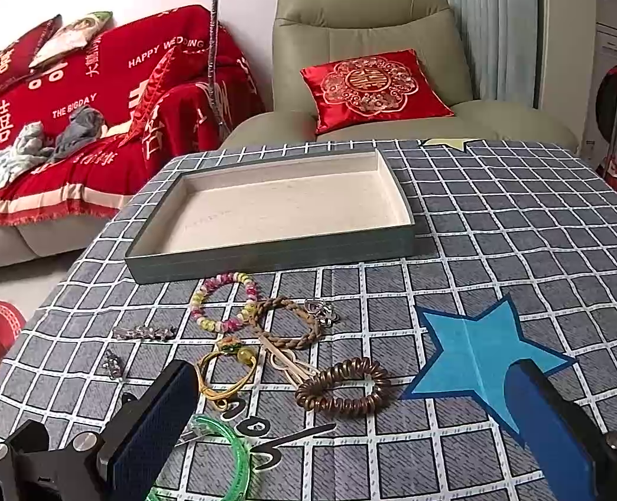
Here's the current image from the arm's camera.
1. how far is it point (x=101, y=39) to point (x=519, y=39)
[cm] Round it. Say it as you would aloud.
one hundred eighty-seven centimetres
2. Would point (x=295, y=140) be more than 160 centimetres from the camera in this shot? Write 1 for yes and 0 for no.
0
3. Tell me the distance from the camera to point (x=101, y=39). [cm] Round it. Say it as you would aloud.
one hundred thirty-nine centimetres
